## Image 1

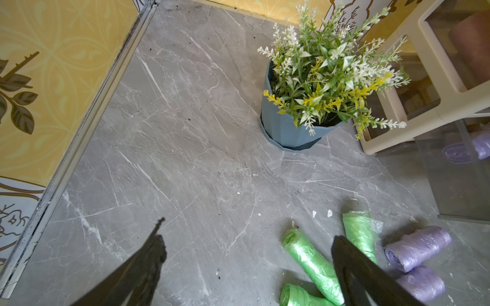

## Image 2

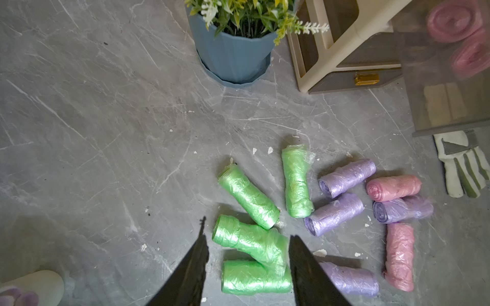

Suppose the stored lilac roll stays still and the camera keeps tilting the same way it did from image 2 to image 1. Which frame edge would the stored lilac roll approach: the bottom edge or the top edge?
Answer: the bottom edge
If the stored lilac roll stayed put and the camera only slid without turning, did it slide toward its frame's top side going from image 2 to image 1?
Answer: yes
